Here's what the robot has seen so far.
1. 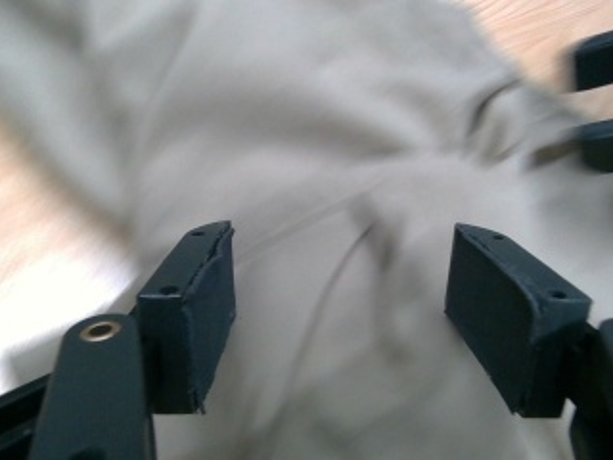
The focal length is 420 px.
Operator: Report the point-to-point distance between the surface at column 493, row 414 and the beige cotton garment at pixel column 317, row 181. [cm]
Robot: 10.5 centimetres
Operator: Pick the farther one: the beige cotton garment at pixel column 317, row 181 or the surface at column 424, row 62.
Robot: the surface at column 424, row 62
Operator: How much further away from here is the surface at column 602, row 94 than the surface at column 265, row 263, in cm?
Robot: 8.0 centimetres
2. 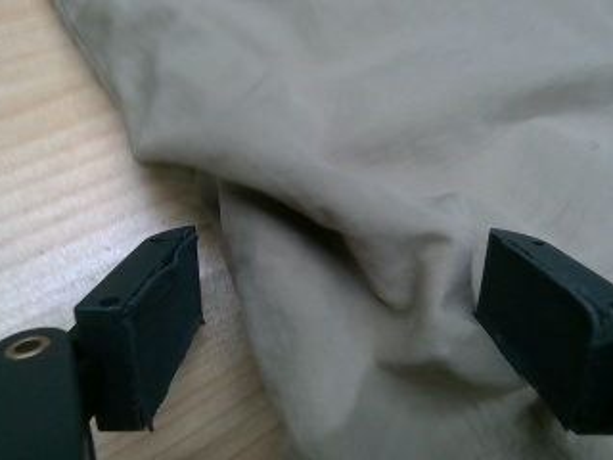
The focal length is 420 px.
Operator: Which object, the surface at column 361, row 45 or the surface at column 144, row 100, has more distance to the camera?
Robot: the surface at column 361, row 45
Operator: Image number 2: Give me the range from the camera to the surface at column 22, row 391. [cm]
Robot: 5.4 centimetres
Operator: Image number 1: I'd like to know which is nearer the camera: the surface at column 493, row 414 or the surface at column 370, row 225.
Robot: the surface at column 493, row 414
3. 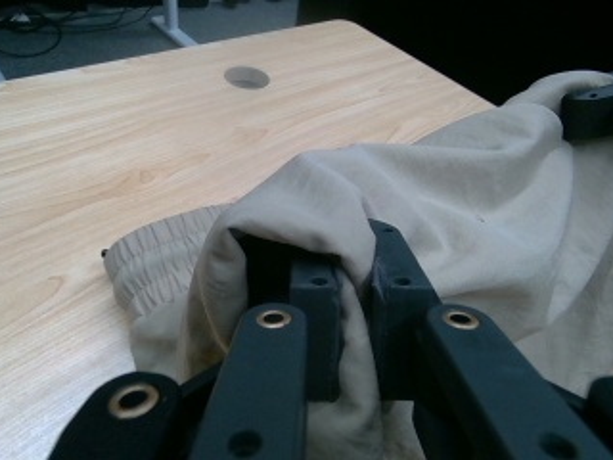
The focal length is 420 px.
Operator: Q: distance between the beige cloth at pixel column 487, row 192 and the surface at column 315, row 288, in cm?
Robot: 11.1 centimetres
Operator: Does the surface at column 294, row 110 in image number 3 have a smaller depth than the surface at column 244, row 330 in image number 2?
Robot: nope
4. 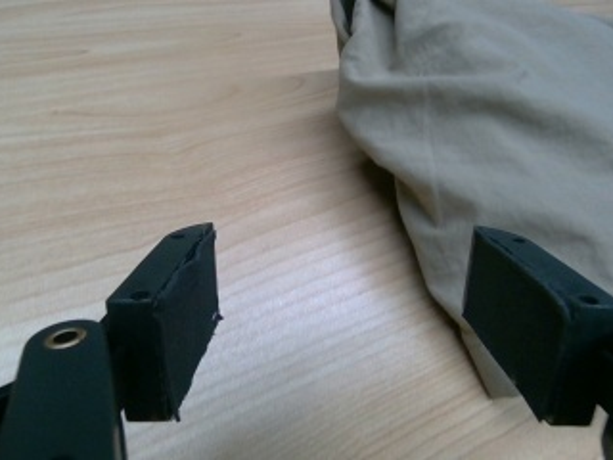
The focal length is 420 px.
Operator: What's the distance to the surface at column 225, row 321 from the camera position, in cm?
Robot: 15.2 centimetres
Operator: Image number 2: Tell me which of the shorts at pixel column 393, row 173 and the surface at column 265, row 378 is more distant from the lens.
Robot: the shorts at pixel column 393, row 173
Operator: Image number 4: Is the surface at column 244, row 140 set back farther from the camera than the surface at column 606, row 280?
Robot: yep
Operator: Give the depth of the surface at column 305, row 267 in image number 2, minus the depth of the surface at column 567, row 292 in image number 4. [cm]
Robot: 2.4 centimetres
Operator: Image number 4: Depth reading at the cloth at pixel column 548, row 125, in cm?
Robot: 16.0 centimetres
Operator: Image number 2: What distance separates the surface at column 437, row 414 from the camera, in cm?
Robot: 8.8 centimetres
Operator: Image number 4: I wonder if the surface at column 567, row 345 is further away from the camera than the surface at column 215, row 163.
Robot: nope
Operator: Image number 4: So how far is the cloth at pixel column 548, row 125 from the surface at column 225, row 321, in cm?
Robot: 14.3 centimetres
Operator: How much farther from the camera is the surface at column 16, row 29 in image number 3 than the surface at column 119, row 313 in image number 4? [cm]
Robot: 158.8 centimetres
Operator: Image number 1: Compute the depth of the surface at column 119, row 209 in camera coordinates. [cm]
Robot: 15.8 centimetres
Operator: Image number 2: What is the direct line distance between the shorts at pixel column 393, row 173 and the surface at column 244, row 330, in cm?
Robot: 5.6 centimetres
